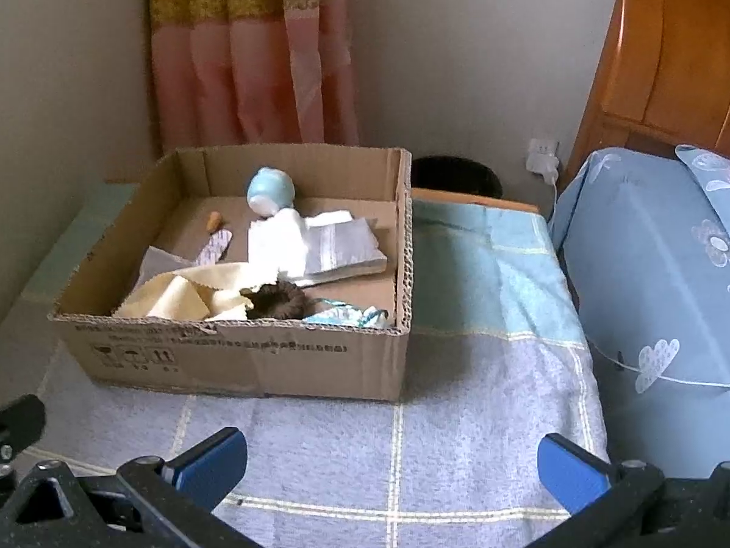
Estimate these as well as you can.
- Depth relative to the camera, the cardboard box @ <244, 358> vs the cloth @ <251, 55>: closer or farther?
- closer
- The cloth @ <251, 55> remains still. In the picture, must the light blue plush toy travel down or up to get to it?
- up
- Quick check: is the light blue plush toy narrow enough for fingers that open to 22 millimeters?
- no
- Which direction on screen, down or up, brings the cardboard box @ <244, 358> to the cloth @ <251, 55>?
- up
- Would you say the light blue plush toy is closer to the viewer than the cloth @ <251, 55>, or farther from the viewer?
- closer
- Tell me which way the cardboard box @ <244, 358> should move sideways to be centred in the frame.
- right
